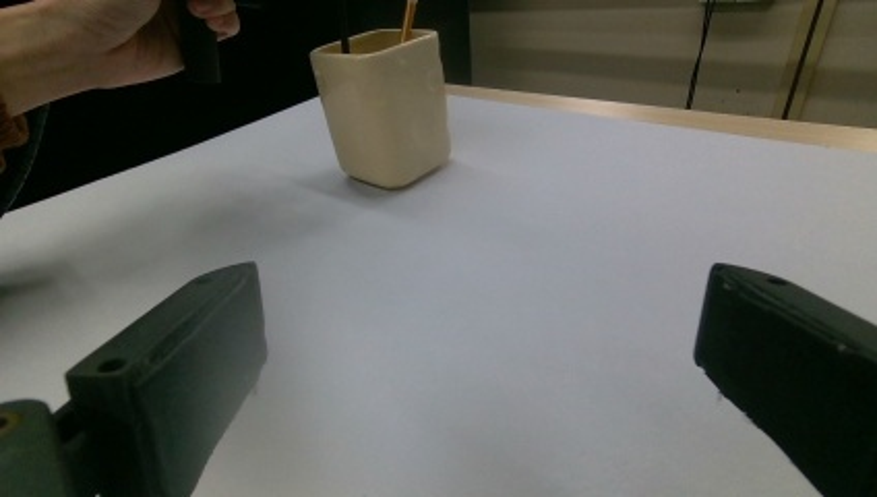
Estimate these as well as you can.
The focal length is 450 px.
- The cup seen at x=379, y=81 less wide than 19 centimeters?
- yes
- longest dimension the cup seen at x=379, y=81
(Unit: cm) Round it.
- roughly 14 centimeters
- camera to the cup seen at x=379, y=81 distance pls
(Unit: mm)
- roughly 322 millimeters
